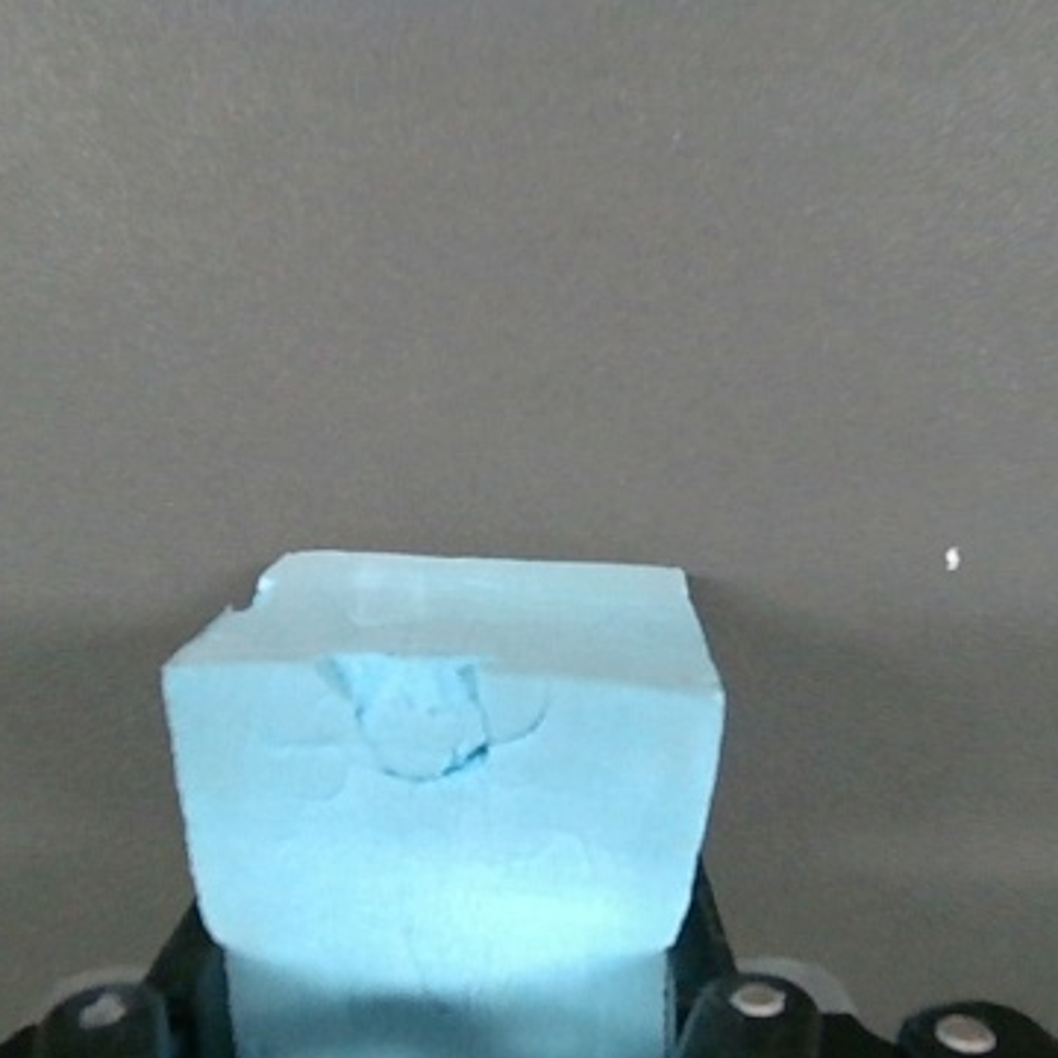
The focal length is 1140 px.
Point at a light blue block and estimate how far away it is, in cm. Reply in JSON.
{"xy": [445, 762], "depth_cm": 11.9}
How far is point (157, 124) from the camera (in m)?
0.179
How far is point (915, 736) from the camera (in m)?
0.188
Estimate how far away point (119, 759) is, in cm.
19.2
